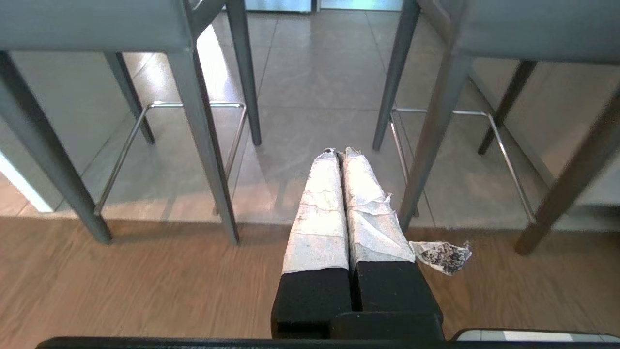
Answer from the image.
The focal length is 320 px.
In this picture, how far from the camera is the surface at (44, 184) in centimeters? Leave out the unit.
84.7
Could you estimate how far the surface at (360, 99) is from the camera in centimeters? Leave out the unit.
134.0
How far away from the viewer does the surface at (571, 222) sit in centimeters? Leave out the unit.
90.5
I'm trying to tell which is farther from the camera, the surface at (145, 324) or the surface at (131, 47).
surface at (145, 324)
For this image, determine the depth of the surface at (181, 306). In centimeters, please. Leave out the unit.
71.6
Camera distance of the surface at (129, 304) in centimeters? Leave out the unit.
71.5
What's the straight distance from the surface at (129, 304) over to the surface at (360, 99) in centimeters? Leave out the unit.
108.3
